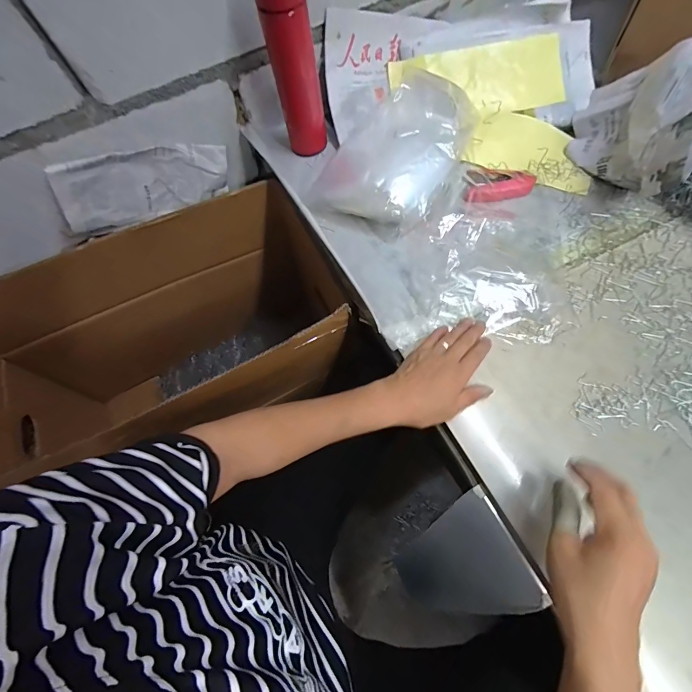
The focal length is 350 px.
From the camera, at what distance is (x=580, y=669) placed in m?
0.242

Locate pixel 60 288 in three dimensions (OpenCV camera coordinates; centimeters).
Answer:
(-48.0, -9.8, 59.6)

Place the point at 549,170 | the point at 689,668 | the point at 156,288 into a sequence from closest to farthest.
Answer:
1. the point at 689,668
2. the point at 549,170
3. the point at 156,288

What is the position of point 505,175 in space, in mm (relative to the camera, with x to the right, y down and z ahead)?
(243, -260, 540)

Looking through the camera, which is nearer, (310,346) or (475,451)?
(475,451)

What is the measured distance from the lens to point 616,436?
0.389 metres

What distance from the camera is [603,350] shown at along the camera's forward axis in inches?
17.05

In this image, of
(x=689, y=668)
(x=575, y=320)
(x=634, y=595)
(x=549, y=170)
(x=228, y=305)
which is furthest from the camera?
(x=228, y=305)

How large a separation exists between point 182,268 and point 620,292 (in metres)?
0.739

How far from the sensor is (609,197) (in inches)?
21.34

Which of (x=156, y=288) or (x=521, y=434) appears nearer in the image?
(x=521, y=434)

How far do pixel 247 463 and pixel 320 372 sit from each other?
0.832ft

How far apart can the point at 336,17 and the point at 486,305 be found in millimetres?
540

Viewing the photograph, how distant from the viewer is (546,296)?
18.15 inches

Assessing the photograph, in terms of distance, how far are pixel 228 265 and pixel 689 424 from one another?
2.550ft

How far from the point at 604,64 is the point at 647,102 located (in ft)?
0.888

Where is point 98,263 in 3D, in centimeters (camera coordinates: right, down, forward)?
(-42.0, -14.0, 60.1)

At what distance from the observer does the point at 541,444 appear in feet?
1.301

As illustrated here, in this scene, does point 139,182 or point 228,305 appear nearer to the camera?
point 139,182

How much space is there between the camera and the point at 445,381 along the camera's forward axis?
39.7 cm

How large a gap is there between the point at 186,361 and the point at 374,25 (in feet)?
2.752

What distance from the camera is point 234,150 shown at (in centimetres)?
67.0

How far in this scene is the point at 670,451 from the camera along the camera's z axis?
0.381 metres
